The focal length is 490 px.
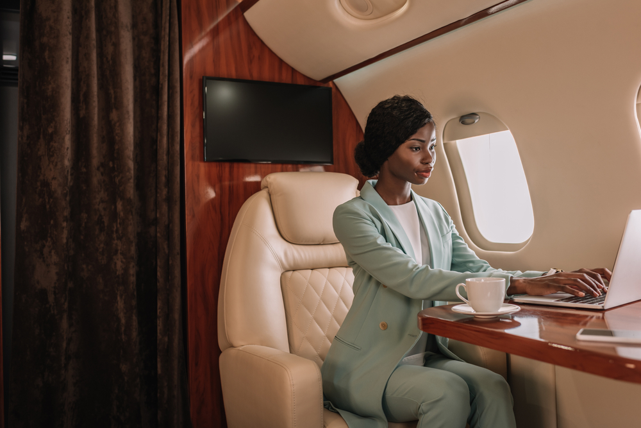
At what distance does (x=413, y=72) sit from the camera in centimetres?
212

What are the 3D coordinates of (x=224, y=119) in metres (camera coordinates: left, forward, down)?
(0.43, 2.15, -0.42)

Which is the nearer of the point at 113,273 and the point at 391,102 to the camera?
the point at 391,102

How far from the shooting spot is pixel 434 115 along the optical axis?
2.21m

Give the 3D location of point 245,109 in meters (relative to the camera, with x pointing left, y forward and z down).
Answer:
(0.34, 2.21, -0.47)

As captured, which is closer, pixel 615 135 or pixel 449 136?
pixel 615 135

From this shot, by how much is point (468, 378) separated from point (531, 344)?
63 cm

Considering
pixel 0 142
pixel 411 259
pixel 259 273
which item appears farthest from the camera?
pixel 0 142

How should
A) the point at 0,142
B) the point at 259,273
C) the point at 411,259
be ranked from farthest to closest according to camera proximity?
the point at 0,142
the point at 259,273
the point at 411,259

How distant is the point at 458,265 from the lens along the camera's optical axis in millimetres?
1707

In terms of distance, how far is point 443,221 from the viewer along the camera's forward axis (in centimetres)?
173

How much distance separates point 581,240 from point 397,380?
93 centimetres

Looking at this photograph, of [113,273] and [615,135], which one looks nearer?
[615,135]

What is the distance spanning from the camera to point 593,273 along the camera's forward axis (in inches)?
47.0

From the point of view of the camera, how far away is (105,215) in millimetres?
2035

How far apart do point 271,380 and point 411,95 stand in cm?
141

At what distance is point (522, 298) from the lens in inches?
48.7

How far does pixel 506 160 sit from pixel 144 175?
5.46 feet

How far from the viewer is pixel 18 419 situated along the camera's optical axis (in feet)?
6.07

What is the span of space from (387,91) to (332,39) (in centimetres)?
39

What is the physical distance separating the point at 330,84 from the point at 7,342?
6.34 ft

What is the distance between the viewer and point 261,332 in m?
1.77

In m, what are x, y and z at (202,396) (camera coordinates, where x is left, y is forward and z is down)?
(0.51, 2.10, 0.79)
